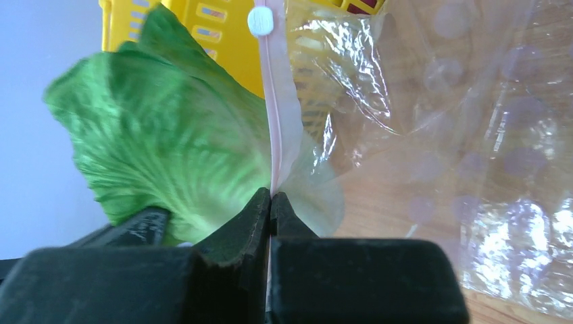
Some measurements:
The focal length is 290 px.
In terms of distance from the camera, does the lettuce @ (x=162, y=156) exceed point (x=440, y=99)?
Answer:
Nope.
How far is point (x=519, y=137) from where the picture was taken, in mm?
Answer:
227 millimeters.
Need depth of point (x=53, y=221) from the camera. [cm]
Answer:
60.9 centimeters.
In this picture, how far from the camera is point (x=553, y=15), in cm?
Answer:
21.2 centimeters.
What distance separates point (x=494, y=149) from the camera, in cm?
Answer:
24.0 centimeters.
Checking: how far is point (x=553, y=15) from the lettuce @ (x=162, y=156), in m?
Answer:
0.289 meters.
